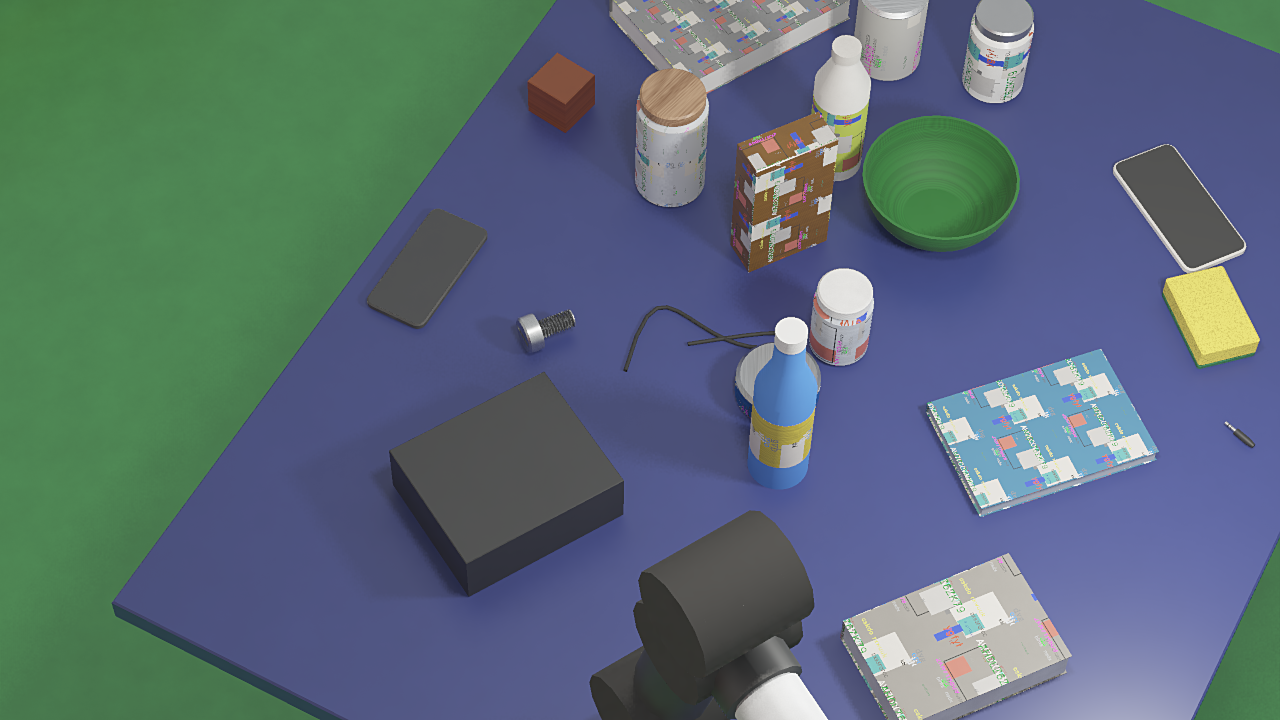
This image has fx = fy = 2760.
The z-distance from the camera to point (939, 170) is 2.92 metres.
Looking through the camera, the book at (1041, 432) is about 2.73 metres away.
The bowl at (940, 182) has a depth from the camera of 2.92 metres.
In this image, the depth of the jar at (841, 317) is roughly 2.72 metres.
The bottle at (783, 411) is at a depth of 2.59 metres.
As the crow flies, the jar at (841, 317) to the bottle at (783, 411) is 0.17 metres.
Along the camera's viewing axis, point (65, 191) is 3.83 metres out.
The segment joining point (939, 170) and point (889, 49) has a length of 0.15 metres.
